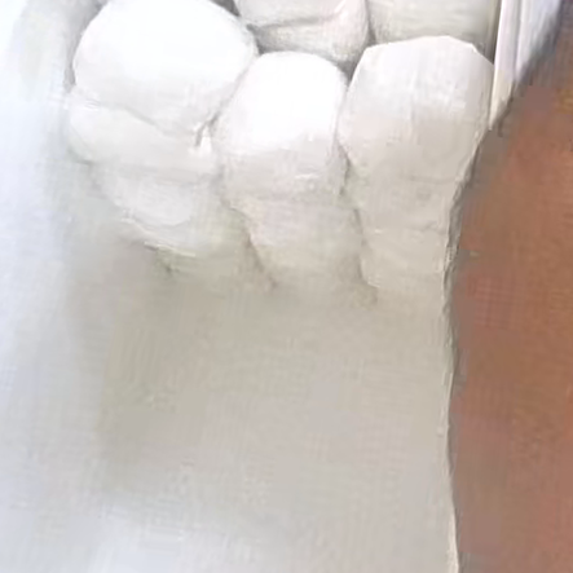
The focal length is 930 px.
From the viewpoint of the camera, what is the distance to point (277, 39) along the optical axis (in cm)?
54.6

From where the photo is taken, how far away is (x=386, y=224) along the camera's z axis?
564 millimetres

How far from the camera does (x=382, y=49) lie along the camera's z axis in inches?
20.21

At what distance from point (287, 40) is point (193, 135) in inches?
3.08

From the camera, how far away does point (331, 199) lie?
1.808 ft

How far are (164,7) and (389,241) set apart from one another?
0.19 metres

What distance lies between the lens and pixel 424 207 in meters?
0.53

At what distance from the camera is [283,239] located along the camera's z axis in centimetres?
61.6

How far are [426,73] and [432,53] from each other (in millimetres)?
15

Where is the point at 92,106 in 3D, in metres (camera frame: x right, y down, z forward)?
(-0.108, -0.103, 0.539)

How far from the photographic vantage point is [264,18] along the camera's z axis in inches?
21.20

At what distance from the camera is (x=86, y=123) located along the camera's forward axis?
546mm

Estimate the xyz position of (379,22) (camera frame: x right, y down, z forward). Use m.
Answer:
(0.054, -0.155, 0.533)

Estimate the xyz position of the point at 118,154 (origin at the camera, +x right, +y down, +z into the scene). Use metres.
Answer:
(-0.098, -0.079, 0.564)

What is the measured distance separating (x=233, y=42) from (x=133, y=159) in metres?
0.09

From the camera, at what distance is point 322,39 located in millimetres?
542
